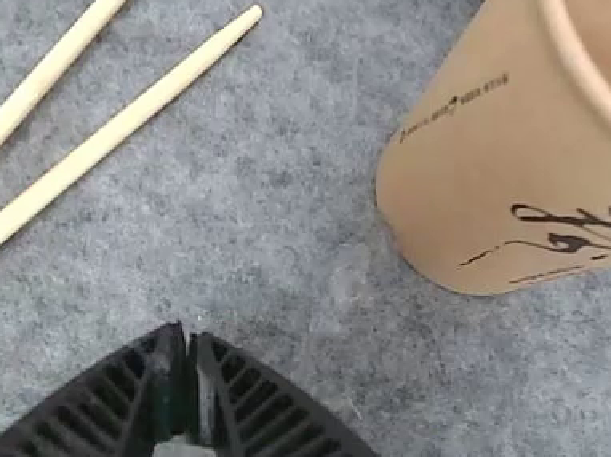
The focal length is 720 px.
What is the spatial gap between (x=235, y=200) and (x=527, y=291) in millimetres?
78

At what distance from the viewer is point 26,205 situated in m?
0.154

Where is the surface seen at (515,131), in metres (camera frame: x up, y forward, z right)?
(0.016, 0.125, 0.034)

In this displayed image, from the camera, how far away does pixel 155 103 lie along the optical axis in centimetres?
17.2

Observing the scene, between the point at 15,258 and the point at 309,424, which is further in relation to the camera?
the point at 15,258

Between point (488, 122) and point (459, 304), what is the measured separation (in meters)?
0.066

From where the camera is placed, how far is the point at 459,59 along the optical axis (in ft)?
0.466

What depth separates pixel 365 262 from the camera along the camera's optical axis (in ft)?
0.593

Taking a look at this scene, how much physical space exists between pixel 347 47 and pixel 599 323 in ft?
0.317

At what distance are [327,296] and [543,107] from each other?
74 mm

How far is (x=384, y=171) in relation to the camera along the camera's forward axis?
0.592 feet

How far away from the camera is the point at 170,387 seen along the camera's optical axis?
11.6cm

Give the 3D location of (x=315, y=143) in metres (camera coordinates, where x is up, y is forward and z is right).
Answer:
(0.022, 0.186, 0.003)

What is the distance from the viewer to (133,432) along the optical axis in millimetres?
102

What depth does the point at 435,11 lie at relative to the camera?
21.1 cm

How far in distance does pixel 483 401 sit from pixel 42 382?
0.337 feet

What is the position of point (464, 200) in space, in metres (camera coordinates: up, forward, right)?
(0.006, 0.148, 0.031)

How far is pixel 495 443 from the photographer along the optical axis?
17.8 centimetres

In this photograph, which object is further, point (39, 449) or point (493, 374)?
point (493, 374)

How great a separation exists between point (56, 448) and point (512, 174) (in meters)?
0.087

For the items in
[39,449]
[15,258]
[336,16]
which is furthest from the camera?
[336,16]

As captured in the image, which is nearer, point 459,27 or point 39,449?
point 39,449

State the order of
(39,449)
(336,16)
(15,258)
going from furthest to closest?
(336,16) → (15,258) → (39,449)
